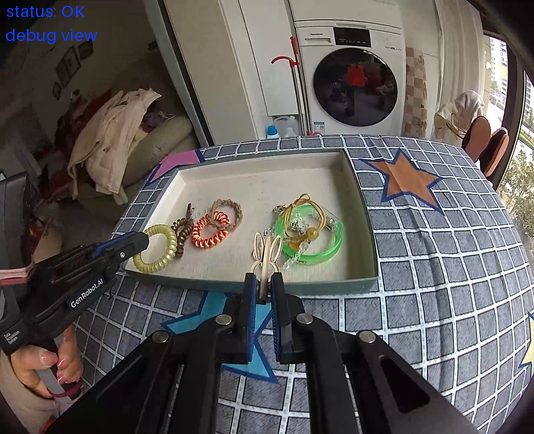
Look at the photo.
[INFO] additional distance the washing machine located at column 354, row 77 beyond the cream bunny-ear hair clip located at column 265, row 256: 67.0 centimetres.
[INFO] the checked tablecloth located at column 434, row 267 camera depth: 16.8 centimetres.
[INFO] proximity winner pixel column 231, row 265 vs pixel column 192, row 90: Pixel column 231, row 265.
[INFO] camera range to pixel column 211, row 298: 21.2 centimetres.
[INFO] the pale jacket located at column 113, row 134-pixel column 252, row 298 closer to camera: Pixel column 252, row 298.
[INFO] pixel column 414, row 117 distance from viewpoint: 87.9 centimetres.
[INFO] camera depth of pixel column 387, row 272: 18.5 centimetres.
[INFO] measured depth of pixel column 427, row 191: 23.8 centimetres.
